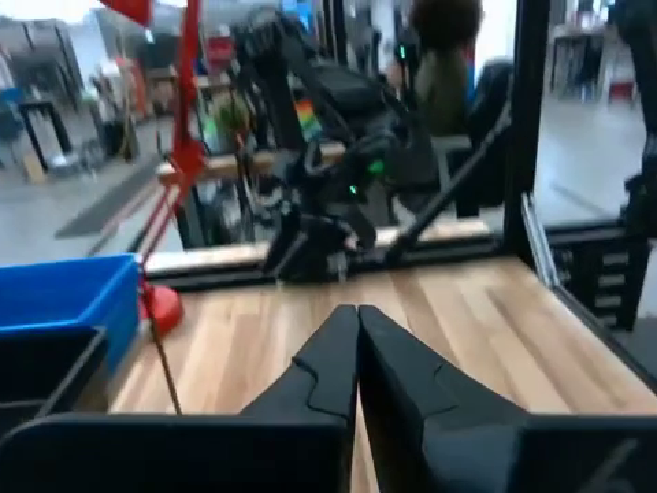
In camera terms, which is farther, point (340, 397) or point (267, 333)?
point (267, 333)

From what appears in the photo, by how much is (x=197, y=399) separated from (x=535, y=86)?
65.0cm

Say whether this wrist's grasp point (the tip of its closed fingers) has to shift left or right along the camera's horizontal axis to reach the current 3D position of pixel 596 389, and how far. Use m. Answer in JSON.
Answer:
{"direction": "right", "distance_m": 0.288}

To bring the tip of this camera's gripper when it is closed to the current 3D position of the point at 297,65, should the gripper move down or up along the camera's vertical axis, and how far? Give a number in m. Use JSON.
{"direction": "up", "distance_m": 0.263}

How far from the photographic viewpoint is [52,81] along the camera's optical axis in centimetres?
468.5

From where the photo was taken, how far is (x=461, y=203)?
775 millimetres

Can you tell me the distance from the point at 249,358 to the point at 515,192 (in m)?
0.503

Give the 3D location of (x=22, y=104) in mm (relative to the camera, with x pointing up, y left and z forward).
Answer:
(1508, 3255, 4640)

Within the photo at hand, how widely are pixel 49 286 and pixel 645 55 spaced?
2.888ft

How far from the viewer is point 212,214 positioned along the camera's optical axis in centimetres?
206.2

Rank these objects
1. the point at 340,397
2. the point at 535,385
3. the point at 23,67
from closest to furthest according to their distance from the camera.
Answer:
the point at 340,397, the point at 535,385, the point at 23,67

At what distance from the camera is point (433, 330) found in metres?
0.618

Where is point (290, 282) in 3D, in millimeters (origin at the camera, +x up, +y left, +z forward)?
(-64, 66, 781)

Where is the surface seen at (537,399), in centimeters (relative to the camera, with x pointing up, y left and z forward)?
(-16.8, -22.9, 48.6)

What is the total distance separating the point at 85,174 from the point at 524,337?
533.3 cm

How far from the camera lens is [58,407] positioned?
24.8 cm

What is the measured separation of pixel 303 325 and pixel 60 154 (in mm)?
5286

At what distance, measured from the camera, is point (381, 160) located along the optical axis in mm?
521

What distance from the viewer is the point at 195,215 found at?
1.908 m

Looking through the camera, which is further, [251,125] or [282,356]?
[251,125]

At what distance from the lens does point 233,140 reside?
1.923 m

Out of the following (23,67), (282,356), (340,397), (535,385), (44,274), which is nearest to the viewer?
(340,397)

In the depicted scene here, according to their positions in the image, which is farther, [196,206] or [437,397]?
[196,206]

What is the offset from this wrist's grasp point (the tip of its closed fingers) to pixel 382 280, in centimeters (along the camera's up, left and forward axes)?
(-3.7, -8.3, 64.8)

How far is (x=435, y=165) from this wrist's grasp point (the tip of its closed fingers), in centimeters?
46.3

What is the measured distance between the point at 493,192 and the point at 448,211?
0.278 feet

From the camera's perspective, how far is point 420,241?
0.825m
